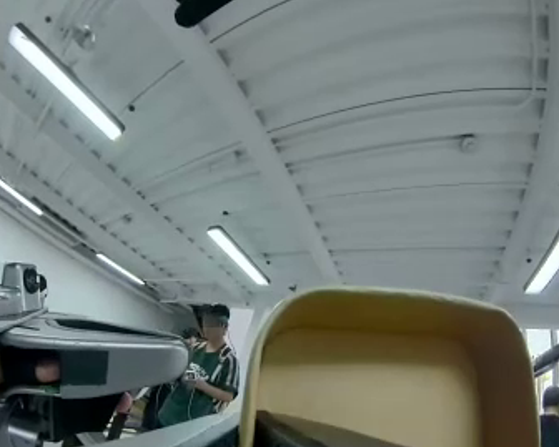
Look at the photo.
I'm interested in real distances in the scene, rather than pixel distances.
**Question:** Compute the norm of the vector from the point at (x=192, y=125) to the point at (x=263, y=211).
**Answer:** 1.24 meters

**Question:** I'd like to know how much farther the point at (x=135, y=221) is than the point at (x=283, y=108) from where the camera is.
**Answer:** 1.78 meters

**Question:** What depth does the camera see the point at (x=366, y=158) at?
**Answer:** 2.16 meters

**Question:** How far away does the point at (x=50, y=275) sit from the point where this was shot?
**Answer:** 3.75 meters

